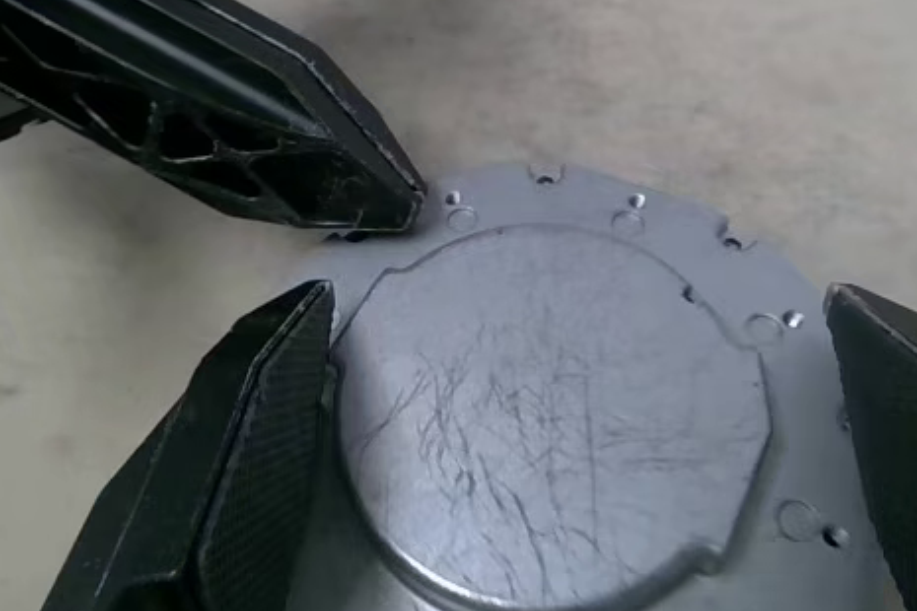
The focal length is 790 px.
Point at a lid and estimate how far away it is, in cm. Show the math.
Location: (555, 403)
Edge pixels: (334, 416), (841, 416)
Apparent size = 841 − 334 = 507 px
Physical size ≈ 6.3 cm
Depth = focal length × physical size ÷ apparent size = 790 × 6.3 ÷ 507 = 9.8 cm
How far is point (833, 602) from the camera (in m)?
0.08
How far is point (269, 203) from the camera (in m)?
0.12
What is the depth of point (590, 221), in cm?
11.5
